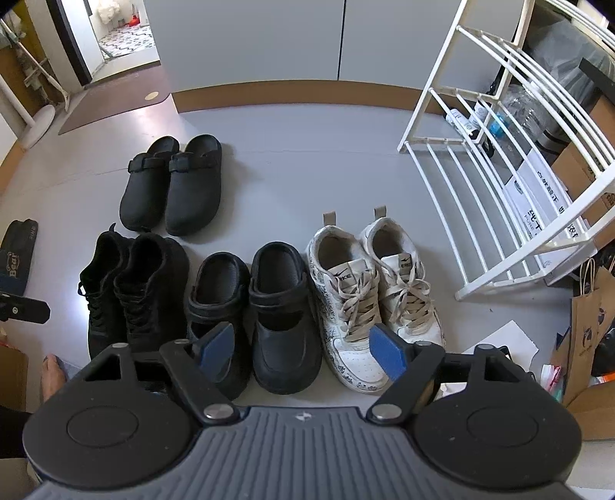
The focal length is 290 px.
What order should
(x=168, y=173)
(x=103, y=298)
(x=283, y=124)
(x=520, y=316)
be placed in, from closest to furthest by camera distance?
(x=103, y=298) < (x=520, y=316) < (x=168, y=173) < (x=283, y=124)

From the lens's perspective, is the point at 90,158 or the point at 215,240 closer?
the point at 215,240

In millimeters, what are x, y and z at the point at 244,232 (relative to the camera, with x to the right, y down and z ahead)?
(-126, -57, 578)

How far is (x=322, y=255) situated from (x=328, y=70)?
1.786 ft

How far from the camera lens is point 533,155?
47.7cm

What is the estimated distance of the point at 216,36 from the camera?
1.751 feet

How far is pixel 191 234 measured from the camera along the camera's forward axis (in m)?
0.575

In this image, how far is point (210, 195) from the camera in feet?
1.856

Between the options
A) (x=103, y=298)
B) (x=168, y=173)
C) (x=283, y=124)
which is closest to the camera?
(x=103, y=298)

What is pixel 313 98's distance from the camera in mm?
753

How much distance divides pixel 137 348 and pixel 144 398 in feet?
1.466

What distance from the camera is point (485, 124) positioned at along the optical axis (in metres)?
0.602

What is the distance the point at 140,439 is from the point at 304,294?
386 millimetres

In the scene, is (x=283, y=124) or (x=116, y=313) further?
(x=283, y=124)

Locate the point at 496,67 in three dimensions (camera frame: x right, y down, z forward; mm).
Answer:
(568, -571, 557)

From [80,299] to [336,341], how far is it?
1.893 ft

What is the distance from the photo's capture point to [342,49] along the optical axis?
59.1 cm

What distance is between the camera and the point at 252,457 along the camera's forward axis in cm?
4.1

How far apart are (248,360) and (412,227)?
0.427m

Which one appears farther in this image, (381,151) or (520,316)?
(381,151)

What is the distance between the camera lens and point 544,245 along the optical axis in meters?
0.331

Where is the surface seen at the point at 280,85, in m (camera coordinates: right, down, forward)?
(-0.073, -0.498, 0.703)

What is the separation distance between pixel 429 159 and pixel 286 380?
0.641m
